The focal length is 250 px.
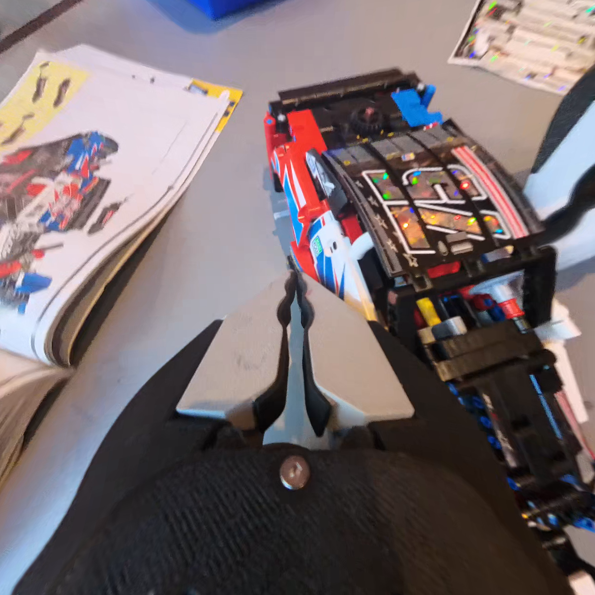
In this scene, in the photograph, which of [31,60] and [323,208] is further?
[31,60]

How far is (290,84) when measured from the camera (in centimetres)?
24.0

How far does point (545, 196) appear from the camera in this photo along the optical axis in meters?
0.142

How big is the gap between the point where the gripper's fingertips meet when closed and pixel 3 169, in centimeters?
22.7

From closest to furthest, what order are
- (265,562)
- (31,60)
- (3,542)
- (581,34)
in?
(265,562) → (3,542) → (31,60) → (581,34)

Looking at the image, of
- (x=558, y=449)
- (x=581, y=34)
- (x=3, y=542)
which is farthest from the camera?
(x=581, y=34)

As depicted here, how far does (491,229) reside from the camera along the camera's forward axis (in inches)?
4.17

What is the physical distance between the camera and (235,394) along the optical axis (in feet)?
0.225

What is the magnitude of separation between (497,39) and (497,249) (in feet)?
1.063

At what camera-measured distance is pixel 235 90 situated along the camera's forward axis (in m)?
0.236

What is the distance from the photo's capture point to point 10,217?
0.156 m

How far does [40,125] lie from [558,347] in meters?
0.396

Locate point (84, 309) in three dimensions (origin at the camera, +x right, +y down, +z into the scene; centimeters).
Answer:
(-12.6, 0.7, 14.7)

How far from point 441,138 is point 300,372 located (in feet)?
0.495

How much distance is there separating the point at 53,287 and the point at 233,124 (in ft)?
0.617

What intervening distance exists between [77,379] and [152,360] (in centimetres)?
4.4

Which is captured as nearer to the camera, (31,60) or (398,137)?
(398,137)

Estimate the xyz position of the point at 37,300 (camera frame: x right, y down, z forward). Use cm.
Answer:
(-13.8, 0.1, 13.2)

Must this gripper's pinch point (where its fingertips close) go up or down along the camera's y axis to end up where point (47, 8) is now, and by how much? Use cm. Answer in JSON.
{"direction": "up", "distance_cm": 30.3}

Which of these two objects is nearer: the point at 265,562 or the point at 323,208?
the point at 265,562

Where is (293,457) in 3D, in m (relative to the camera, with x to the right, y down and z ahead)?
(-0.001, 0.033, 0.052)

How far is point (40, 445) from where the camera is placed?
0.457 feet

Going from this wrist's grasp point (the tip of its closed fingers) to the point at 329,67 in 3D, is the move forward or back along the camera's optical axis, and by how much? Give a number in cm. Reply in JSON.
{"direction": "forward", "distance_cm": 9.7}

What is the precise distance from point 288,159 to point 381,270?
0.302 ft

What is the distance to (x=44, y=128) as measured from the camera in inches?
8.38

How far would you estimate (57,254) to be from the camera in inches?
5.74

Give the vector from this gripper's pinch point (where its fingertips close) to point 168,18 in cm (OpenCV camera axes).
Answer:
(-14.0, -28.8, 11.9)
